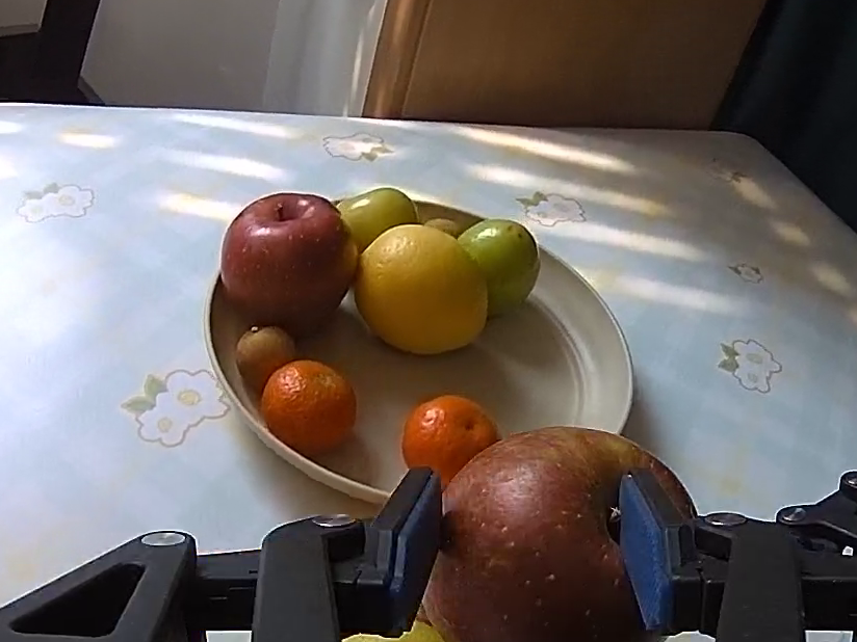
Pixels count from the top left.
Prompt: With only the camera's flash as light, would the large red-brown apple at (x=552, y=567) receive more flash light than the yellow citrus?
Response: yes

Prompt: If the yellow citrus were shoved sideways into the large red-brown apple at (x=552, y=567), which side of the yellow citrus would take the hit, right or left, as the camera sees it?
Response: right

Prompt: If the robot collected items in top-down order as shown in the photo, which of the red apple at (x=287, y=261) or the large red-brown apple at (x=552, y=567) would be collected earlier?
Response: the red apple

Prompt: When adding a border on one side to centre the red apple at (x=287, y=261), which side is left without a border, right or left?
Response: right

Prompt: Trimming the image from the bottom edge upward, which of the yellow citrus or the large red-brown apple at (x=552, y=567) stays visible longer?
Response: the yellow citrus

Prompt: Which border of the image, right or left, is nearer to the cream plate at (x=594, y=349)?
Response: right

